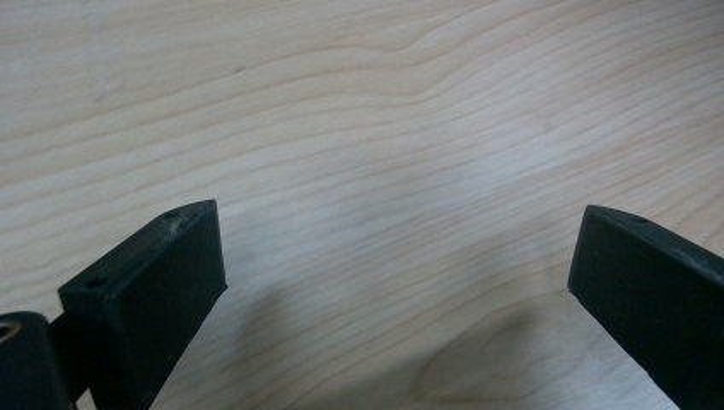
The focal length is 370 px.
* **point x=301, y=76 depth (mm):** 151
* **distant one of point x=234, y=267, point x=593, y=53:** point x=593, y=53
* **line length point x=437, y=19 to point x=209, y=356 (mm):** 158
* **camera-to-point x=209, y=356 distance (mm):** 105
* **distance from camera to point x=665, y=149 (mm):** 132
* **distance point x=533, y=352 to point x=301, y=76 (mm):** 128
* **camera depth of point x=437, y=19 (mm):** 164
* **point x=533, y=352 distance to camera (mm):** 104
